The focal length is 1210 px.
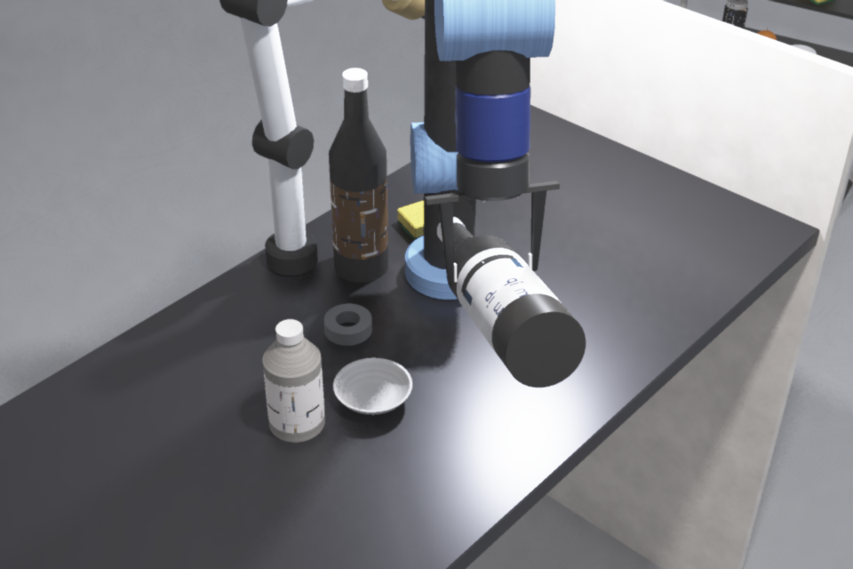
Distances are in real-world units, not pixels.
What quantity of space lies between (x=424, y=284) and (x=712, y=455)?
0.791 m

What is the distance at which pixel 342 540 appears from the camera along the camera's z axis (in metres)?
1.312

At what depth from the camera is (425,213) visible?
1.603 m

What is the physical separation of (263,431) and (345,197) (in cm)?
33.4

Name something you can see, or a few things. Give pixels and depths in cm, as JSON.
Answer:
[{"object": "bottle", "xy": [358, 188], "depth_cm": 157.1}]

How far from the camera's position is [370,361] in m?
1.509

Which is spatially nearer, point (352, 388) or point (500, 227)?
point (352, 388)

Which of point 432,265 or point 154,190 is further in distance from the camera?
point 154,190

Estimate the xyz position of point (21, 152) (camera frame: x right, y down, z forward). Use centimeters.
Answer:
(-120.0, -39.1, 358.5)

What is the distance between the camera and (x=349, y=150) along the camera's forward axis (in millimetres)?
1546

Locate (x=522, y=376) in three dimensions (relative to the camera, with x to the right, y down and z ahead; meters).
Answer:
(0.085, 0.082, 1.082)

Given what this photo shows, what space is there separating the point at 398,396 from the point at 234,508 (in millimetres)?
250

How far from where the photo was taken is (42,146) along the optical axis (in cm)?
361.3

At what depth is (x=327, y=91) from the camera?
3.885m

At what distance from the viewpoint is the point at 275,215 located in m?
1.636

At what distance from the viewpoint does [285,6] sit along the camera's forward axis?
1.435 metres

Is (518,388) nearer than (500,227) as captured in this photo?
Yes

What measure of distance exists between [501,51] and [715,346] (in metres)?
1.078
